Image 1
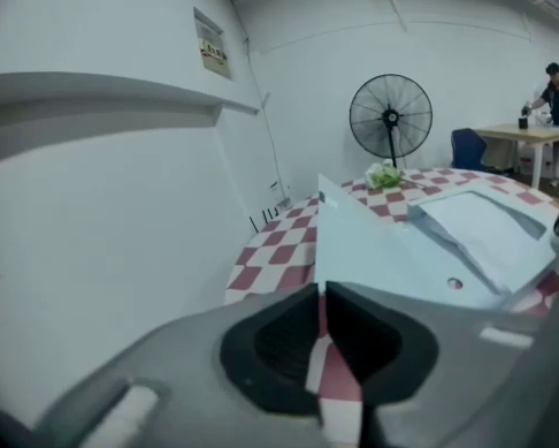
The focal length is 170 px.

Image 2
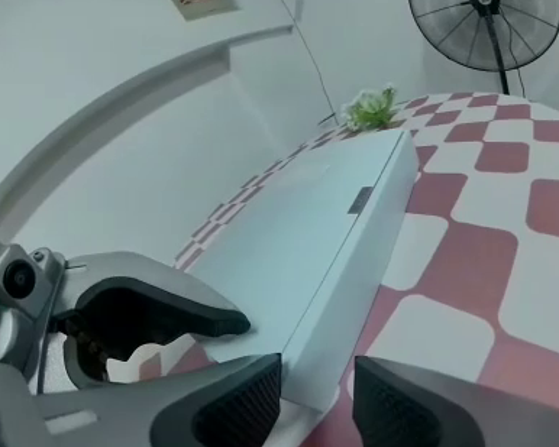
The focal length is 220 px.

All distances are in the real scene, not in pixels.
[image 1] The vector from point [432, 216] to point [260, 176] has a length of 1398 mm.
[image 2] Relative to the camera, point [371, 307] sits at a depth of 155 mm.
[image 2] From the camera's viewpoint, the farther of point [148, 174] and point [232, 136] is point [232, 136].
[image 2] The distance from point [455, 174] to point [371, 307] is 193 mm.
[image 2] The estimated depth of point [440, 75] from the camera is 1081 mm.
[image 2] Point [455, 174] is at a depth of 209 mm.
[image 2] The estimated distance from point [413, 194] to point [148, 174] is 1198 mm.
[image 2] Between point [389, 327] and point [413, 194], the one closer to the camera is point [389, 327].
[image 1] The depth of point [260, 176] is 1518 mm.
